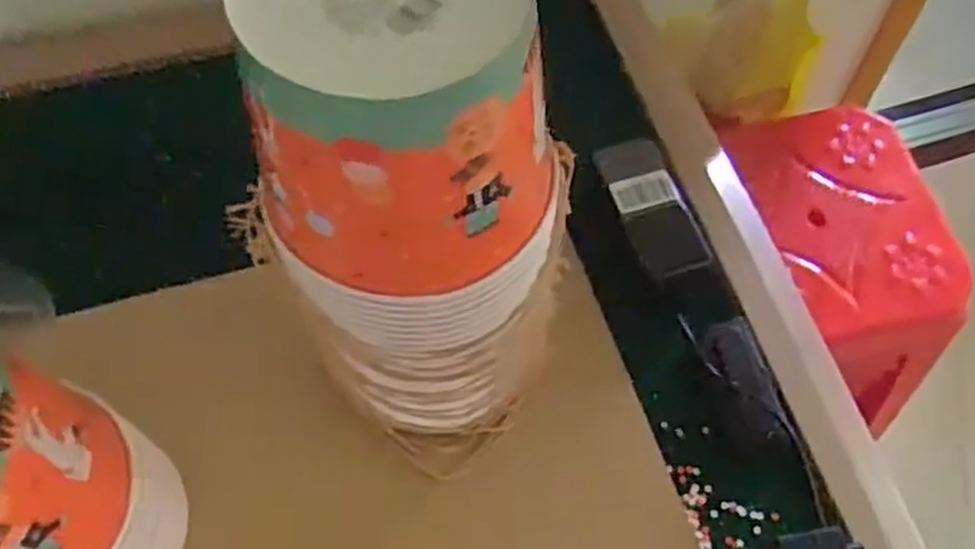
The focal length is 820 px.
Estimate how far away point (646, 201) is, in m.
0.663
